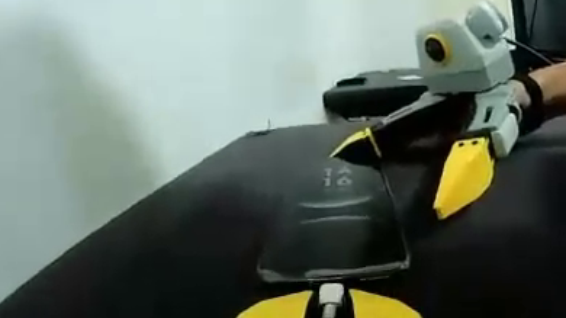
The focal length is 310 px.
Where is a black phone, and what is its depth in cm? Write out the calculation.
Position in the image: (337, 228)
Edge pixels: (274, 223), (396, 215)
Size in pixels = √((396 - 274)² + (223 - 215)²) = 122 px
Real size ≈ 7.4 cm
Depth = focal length × real size / size in pixels = 310 × 7.4 / 122 = 18.8 cm
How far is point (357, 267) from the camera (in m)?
0.136
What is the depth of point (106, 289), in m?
0.134
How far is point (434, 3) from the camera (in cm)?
178.6
